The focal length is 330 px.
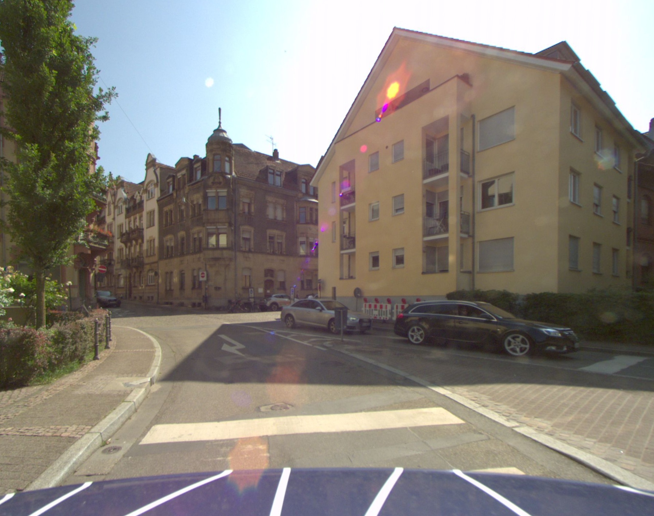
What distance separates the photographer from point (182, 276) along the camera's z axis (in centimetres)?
3250

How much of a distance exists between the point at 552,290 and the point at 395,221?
7.43 meters

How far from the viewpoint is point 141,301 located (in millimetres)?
38081

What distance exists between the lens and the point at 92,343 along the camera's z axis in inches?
268

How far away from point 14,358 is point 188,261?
29010 mm

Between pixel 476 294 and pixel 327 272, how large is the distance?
11372 mm

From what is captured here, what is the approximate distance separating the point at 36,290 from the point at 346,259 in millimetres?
16776

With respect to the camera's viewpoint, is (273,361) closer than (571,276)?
Yes

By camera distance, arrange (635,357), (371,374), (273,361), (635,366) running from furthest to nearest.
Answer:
(635,357) > (635,366) > (273,361) > (371,374)

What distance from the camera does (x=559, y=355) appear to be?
8341 millimetres

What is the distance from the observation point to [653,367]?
875cm

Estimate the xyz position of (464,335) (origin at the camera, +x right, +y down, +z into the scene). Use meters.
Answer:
(3.75, 2.21, 9.53)

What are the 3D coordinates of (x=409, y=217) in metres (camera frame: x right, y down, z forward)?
(4.00, -1.93, 17.70)

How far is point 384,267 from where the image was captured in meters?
18.6

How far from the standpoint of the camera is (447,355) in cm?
938

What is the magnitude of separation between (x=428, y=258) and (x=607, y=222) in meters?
8.88

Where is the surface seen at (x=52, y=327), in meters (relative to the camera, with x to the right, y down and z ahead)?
(-9.66, 2.38, 10.33)

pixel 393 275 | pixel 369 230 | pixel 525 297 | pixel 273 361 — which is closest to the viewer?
pixel 273 361

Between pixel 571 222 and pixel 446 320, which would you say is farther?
pixel 571 222

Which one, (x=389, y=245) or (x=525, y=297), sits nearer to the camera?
(x=525, y=297)

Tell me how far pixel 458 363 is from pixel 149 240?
38628 millimetres

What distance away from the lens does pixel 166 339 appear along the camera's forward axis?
38.1 feet

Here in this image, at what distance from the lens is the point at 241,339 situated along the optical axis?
12.0 metres
